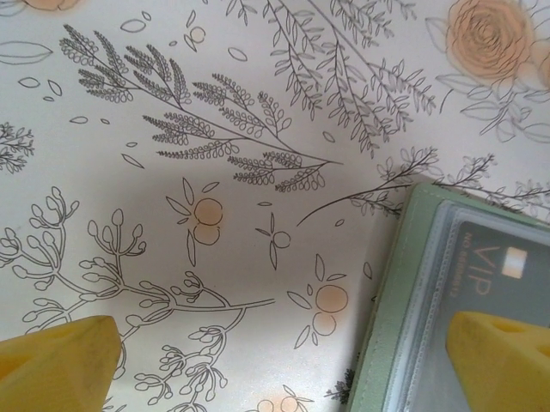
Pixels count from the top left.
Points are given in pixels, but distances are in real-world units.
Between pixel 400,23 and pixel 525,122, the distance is 68 millimetres.
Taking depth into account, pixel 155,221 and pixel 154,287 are 24 millimetres apart.
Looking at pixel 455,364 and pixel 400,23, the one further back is pixel 400,23.
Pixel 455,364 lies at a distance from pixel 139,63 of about 143 millimetres.
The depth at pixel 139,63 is 124 millimetres.
